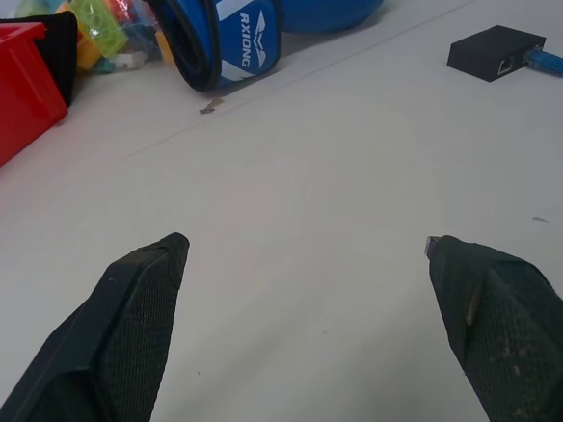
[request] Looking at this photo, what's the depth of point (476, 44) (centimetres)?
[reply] The camera is 29.9 centimetres from point (476, 44).
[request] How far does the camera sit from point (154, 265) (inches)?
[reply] Estimated at 3.1 inches.
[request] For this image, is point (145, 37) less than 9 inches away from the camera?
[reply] no
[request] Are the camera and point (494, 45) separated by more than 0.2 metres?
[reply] yes
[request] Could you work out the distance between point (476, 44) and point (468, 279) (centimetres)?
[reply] roughly 28.5 centimetres
